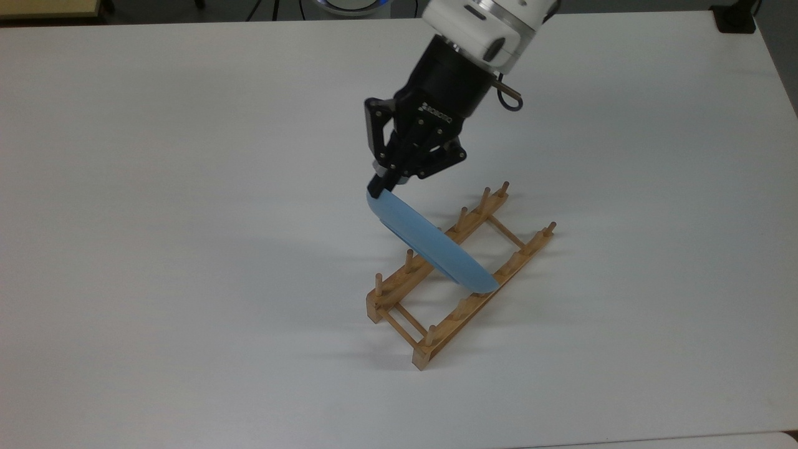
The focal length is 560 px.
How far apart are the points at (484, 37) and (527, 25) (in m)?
0.07
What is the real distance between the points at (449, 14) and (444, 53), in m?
0.06
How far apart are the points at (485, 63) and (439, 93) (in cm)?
5.1
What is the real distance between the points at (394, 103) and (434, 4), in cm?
11.0
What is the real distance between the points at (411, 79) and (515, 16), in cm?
11.3
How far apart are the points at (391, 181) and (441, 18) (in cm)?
18.5
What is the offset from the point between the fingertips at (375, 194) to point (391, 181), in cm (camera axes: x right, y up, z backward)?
1.7, 1.3, 1.7
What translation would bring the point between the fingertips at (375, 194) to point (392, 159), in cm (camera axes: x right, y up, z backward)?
1.9, 3.4, 3.3
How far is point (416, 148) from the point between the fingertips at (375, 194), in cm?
6.9
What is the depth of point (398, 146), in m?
0.57
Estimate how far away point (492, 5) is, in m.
0.49
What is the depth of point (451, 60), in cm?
51.8
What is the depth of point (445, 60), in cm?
52.1
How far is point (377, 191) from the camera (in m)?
0.59
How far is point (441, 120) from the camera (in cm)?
56.8
